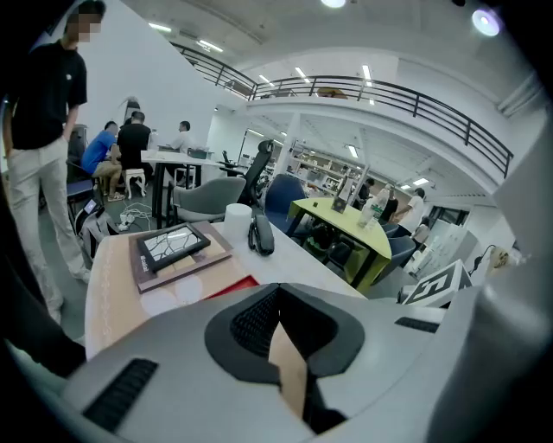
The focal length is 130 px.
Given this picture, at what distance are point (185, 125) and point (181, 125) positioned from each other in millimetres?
61

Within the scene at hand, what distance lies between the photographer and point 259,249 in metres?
0.381

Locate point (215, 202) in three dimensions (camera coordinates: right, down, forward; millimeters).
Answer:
(-349, -103, 691)

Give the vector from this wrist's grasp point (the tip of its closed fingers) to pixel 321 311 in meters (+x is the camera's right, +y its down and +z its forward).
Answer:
(0.017, -0.003, -0.048)

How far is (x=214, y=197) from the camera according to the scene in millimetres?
670

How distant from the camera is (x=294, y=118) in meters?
2.874

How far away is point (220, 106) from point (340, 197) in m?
5.176

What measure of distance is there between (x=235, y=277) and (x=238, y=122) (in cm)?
573.3

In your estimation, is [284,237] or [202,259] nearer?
[202,259]

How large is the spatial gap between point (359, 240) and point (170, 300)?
2.398 feet

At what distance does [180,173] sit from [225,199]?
6.553 feet

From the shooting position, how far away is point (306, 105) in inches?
101.58

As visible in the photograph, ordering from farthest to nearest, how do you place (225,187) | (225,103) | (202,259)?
(225,103), (225,187), (202,259)

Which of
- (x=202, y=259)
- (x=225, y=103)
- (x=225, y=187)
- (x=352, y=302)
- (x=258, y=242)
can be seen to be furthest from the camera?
(x=225, y=103)

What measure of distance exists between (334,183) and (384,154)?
6.924 feet

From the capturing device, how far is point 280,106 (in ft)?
9.892

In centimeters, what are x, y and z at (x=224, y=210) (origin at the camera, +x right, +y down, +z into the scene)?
(-33.4, -6.1, 78.3)

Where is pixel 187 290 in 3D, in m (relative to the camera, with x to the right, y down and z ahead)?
(-0.182, 0.142, 0.216)

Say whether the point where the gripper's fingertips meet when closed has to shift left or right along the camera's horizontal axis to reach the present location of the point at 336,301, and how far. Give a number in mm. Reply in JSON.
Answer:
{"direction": "right", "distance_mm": 29}

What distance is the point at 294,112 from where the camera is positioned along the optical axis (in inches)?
111.44

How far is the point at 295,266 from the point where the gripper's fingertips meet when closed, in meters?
0.296

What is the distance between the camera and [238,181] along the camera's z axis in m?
0.704

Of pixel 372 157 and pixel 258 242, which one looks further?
pixel 372 157

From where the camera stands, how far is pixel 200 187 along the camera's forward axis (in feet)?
1.973

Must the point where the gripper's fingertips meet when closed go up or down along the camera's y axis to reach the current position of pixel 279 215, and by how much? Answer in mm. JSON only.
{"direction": "up", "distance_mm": 105}

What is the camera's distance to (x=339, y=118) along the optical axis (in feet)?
7.388

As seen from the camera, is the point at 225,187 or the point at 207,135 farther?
the point at 207,135
